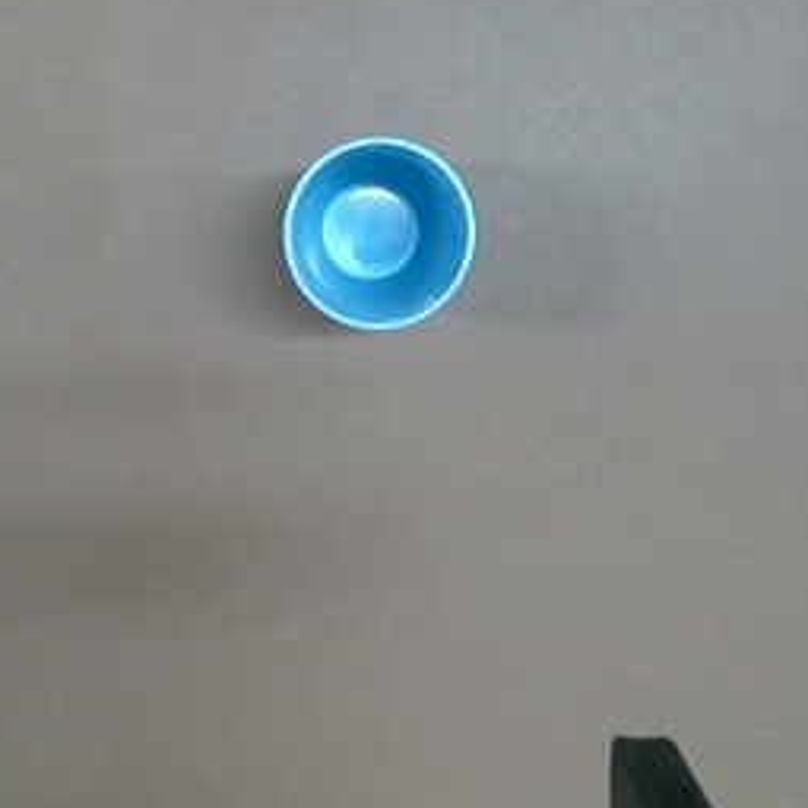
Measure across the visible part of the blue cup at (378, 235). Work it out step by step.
Real size ≈ 8.8 cm
Opposite edges: (378, 137), (378, 327)
Apparent size = 327 - 137 = 190 px
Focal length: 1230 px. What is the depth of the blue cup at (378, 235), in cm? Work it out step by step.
Distance from the camera = focal length × real size / apparent size = 1230 × 8.8 / 190 = 57.0 cm
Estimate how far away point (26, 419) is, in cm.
61.4
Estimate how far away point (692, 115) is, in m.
0.598
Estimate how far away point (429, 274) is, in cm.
57.8
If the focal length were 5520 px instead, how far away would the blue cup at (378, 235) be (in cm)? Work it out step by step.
Distance from the camera = focal length × real size / apparent size = 5520 × 8.8 / 190 = 255.7 cm
